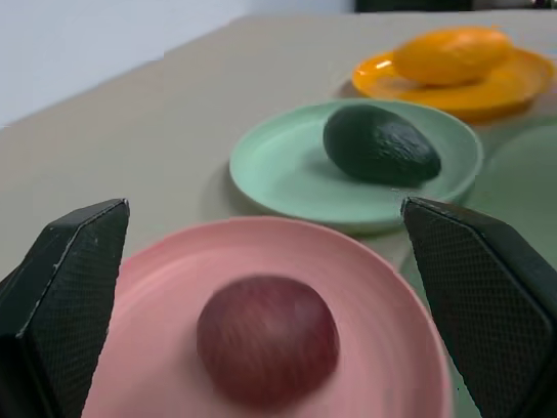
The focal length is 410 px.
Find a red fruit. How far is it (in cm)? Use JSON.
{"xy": [267, 340], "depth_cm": 16.5}
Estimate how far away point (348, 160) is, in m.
0.295
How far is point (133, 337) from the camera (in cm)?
22.0
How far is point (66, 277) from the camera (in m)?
0.067
